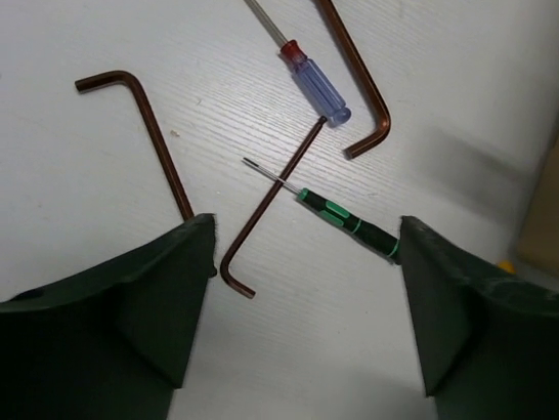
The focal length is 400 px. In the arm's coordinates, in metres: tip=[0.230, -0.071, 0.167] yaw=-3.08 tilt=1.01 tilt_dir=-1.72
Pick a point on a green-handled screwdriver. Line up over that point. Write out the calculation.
Green-handled screwdriver: pixel (343, 218)
Where the gripper would land: (248, 218)
Gap right in the image: about 0.070 m
Gap up in the image: about 0.000 m
Image right, in the arm's axes = (cos(yaw), sin(yaw)) = (cos(-3.08), sin(-3.08)) = (-0.998, -0.062)
Image up, in the arm's axes = (-sin(yaw), cos(yaw)) = (0.062, -0.998)
Move = gap right * image right + gap up * image up = 0.070 * (-0.998, -0.062) + 0.000 * (0.062, -0.998) = (-0.070, -0.004) m
Target = tip + move = (0.230, -0.071) + (-0.070, -0.004) = (0.160, -0.075) m
Distance to move = sqrt((-0.070)^2 + (-0.004)^2) = 0.070 m
Lined up already (within 0.02 m)? 0.070 >= 0.02, so no
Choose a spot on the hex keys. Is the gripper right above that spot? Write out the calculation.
Hex keys: pixel (264, 206)
Where the gripper would land: (248, 218)
Gap right in the image: about 0.012 m
Gap up in the image: about 0.009 m
Image right, in the arm's axes = (cos(yaw), sin(yaw)) = (cos(-3.08), sin(-3.08)) = (-0.998, -0.062)
Image up, in the arm's axes = (-sin(yaw), cos(yaw)) = (0.062, -0.998)
Move = gap right * image right + gap up * image up = 0.012 * (-0.998, -0.062) + 0.009 * (0.062, -0.998) = (-0.011, -0.010) m
Target = tip + move = (0.230, -0.071) + (-0.011, -0.010) = (0.219, -0.081) m
Distance to move = sqrt((-0.011)^2 + (-0.010)^2) = 0.015 m
Lined up (within 0.02 m)? 0.015 < 0.02, so yes
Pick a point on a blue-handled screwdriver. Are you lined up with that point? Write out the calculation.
Blue-handled screwdriver: pixel (312, 87)
Where the gripper would land: (248, 218)
Gap right in the image: about 0.046 m
Gap up in the image: about 0.099 m
Image right, in the arm's axes = (cos(yaw), sin(yaw)) = (cos(-3.08), sin(-3.08)) = (-0.998, -0.062)
Image up, in the arm's axes = (-sin(yaw), cos(yaw)) = (0.062, -0.998)
Move = gap right * image right + gap up * image up = 0.046 * (-0.998, -0.062) + 0.099 * (0.062, -0.998) = (-0.040, -0.102) m
Target = tip + move = (0.230, -0.071) + (-0.040, -0.102) = (0.190, -0.173) m
Distance to move = sqrt((-0.040)^2 + (-0.102)^2) = 0.110 m
Lined up (within 0.02 m)? 0.110 >= 0.02, so no
